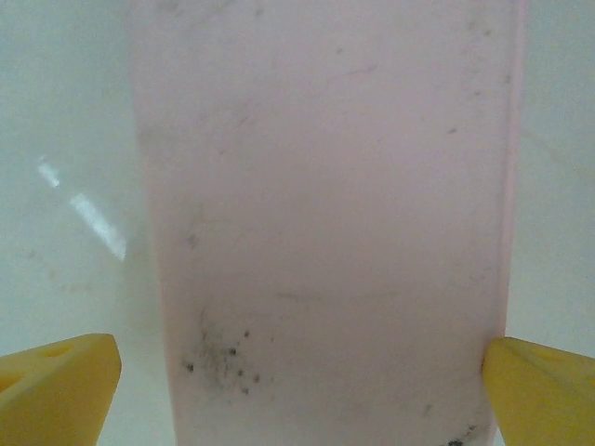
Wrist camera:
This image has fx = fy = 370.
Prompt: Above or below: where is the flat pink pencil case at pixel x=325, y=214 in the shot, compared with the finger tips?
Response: The flat pink pencil case at pixel x=325, y=214 appears above the finger tips in the shot.

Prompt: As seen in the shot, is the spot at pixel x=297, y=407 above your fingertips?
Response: No.

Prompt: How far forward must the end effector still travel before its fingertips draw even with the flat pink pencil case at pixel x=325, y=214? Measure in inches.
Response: Around 0.4 in forward.

